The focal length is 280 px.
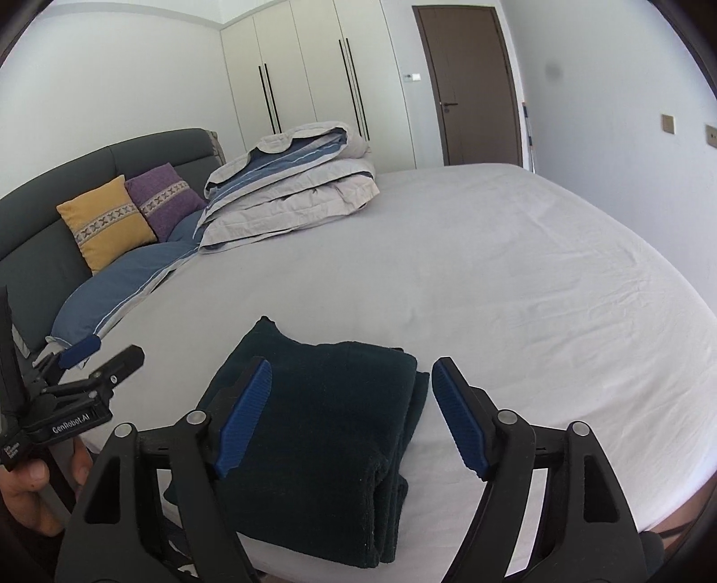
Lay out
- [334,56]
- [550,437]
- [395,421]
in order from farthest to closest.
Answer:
[334,56]
[395,421]
[550,437]

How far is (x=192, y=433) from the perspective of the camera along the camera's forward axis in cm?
6.5

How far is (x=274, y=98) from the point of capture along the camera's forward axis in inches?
99.43

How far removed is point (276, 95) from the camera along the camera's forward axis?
8.221ft

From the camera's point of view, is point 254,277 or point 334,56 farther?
point 334,56

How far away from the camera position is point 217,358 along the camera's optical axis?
1.514 ft

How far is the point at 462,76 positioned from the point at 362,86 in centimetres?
111.1

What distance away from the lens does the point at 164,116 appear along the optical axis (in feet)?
5.517

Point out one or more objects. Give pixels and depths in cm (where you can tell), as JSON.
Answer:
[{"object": "folded dark green garment", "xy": [323, 430]}, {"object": "bed", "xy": [493, 278], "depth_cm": 51.7}]

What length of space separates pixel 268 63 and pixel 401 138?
5.987 ft

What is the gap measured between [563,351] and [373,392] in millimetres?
298

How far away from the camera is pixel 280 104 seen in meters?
2.565

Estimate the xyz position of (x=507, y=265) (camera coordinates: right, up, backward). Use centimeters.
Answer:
(34.2, 5.3, -54.2)

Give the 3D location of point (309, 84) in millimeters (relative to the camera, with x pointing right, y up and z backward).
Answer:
(-478, 2273, -2442)

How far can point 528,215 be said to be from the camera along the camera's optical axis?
0.727m

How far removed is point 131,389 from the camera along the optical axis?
0.398 metres

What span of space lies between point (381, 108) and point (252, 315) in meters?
2.894
